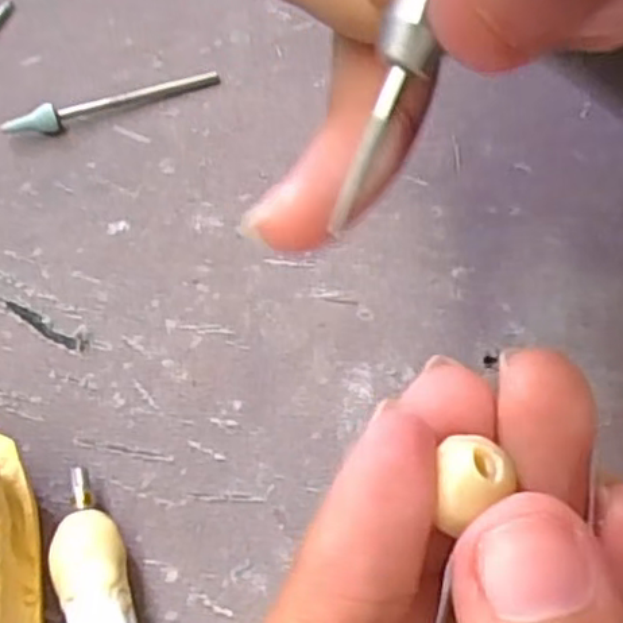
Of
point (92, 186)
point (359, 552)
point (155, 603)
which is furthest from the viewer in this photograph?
point (92, 186)

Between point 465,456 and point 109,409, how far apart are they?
0.084 meters

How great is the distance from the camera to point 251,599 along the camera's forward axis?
143 millimetres

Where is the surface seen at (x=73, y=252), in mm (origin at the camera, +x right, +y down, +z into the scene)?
(-49, -12, 172)

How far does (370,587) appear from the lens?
88mm

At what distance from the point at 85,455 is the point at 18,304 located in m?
0.035

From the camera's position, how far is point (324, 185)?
10.0 cm

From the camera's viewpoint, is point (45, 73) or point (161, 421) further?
point (45, 73)

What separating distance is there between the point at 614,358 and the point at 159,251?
91 mm

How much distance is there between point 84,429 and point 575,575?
96 millimetres

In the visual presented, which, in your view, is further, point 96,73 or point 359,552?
point 96,73

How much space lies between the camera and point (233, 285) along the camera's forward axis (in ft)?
0.558

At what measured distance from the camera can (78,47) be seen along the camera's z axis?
0.196 meters

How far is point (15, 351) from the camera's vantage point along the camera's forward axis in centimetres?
16.2

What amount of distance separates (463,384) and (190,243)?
0.087 m

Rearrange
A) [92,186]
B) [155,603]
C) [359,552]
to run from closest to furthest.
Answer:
[359,552], [155,603], [92,186]

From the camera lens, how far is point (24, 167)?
0.594ft

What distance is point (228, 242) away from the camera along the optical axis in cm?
17.4

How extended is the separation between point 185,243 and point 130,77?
0.154ft

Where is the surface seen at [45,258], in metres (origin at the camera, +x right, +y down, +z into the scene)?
(-0.055, -0.011, 0.171)

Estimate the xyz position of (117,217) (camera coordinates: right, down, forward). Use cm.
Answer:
(-4.1, -2.0, 17.6)

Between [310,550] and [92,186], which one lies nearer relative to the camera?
[310,550]

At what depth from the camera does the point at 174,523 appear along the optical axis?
148 mm
